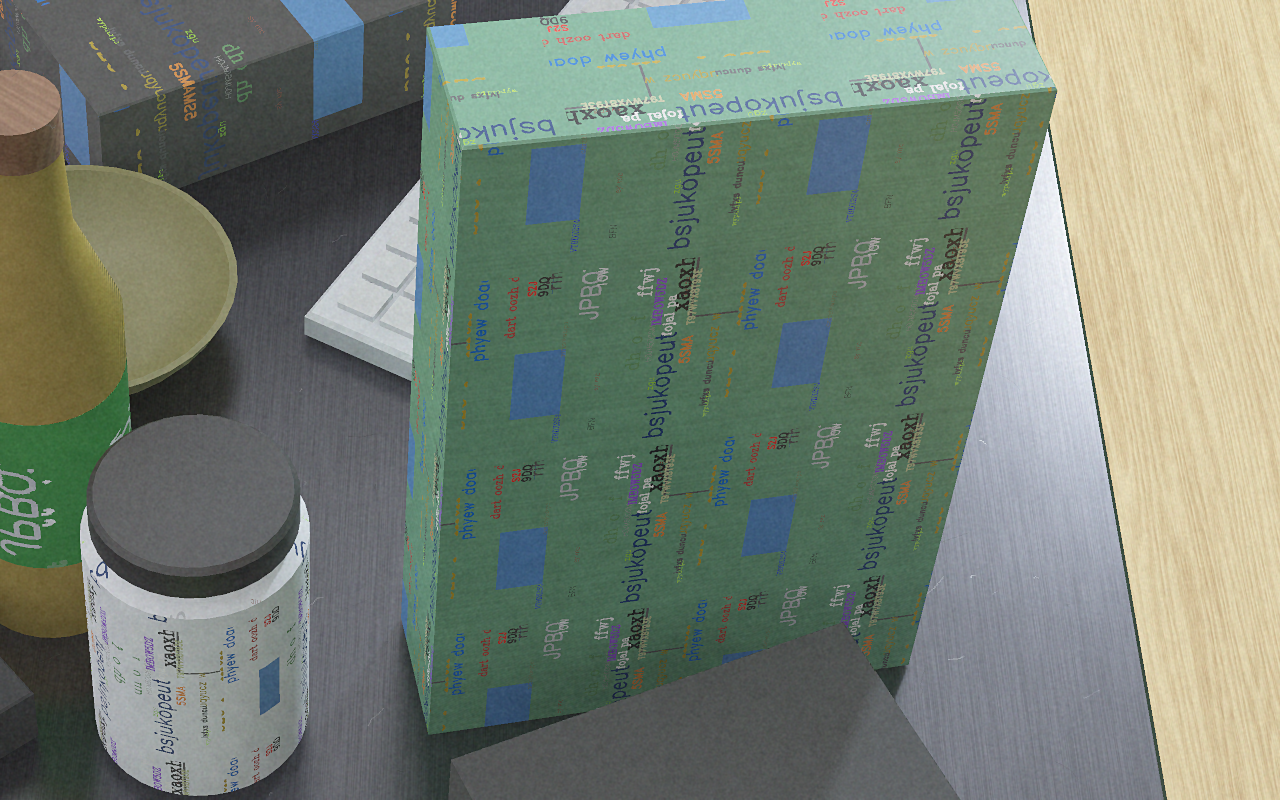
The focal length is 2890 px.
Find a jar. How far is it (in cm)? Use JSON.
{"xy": [197, 603], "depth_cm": 91.7}
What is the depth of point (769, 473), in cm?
95.7
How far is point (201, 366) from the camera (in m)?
1.13
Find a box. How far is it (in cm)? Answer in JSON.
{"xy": [698, 333], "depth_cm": 89.6}
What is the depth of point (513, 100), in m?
0.83
